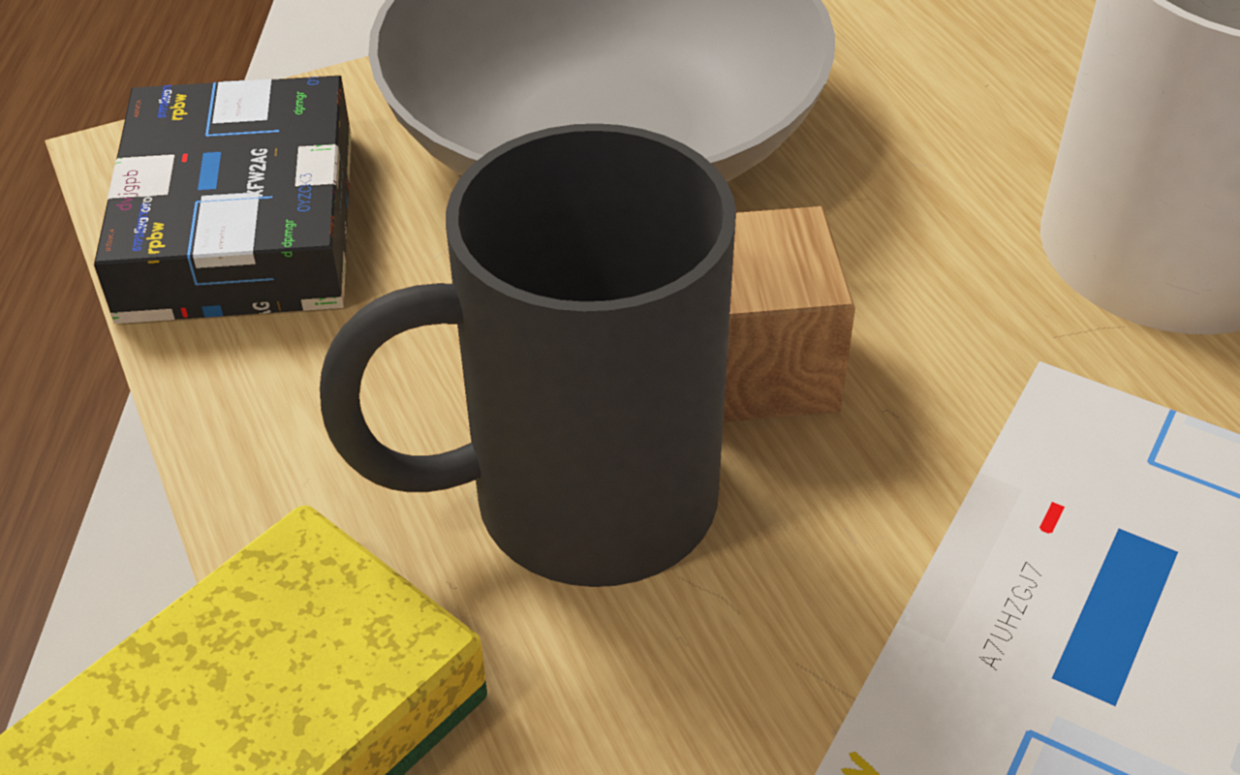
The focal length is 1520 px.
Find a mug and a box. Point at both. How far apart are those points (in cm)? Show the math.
Mug: at (567, 377), depth: about 35.0 cm
Box: at (228, 201), depth: about 47.9 cm
Difference in the image plane: about 12.5 cm
Depth difference = 47.9 - 35.0 = 12.9 cm
Total distance = sqrt(difference in the image plane^2 + depth difference^2) = sqrt(12.5^2 + 12.9^2) = 18.0 cm
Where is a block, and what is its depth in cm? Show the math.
Location: (787, 317)
Edges: (786, 416), (798, 209)
Apparent size = sqrt((798 - 786)^2 + (416 - 209)^2) = 207 px
Physical size: about 6.1 cm
Distance from the camera = focal length * physical size / apparent size = 1520 * 6.1 / 207 = 44.8 cm
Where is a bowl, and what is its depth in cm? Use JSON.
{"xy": [603, 71], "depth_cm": 56.5}
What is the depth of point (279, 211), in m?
0.476
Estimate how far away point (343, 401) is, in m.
0.368
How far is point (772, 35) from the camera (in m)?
0.548
